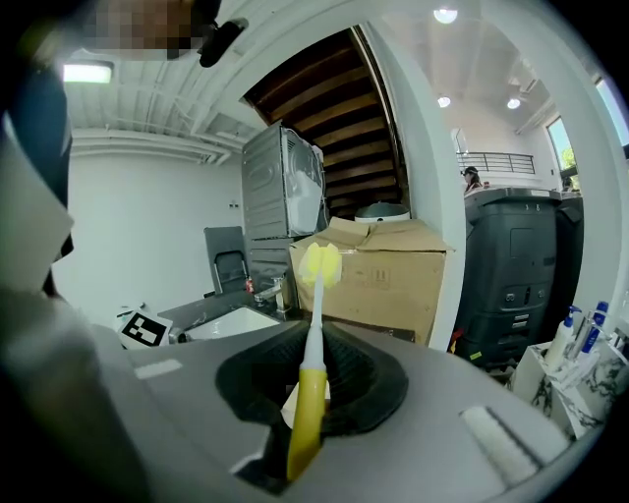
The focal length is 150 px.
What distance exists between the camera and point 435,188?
47.4 centimetres

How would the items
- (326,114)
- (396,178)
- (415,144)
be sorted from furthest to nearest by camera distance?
(396,178) → (326,114) → (415,144)

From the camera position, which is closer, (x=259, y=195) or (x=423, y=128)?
(x=423, y=128)

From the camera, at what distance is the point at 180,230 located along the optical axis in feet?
5.411

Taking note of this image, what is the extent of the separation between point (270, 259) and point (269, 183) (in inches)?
20.99

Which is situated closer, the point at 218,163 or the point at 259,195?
the point at 259,195

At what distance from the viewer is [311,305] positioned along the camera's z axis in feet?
1.904

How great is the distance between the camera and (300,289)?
0.599 metres

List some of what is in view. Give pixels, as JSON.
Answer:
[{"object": "brush", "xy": [307, 414]}]

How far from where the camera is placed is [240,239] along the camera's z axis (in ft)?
7.677

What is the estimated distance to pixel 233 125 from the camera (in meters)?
1.470

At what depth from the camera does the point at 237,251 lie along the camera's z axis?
2.277 meters

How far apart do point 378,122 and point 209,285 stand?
3.036 m

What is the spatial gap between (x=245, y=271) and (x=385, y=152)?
105.16 inches

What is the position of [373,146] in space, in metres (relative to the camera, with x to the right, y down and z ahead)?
(0.664, -1.196, 1.461)

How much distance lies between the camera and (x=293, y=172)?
0.928 m

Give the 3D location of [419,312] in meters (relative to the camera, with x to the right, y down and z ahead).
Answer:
(0.294, 0.183, 0.358)

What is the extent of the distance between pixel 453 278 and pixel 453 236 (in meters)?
0.157
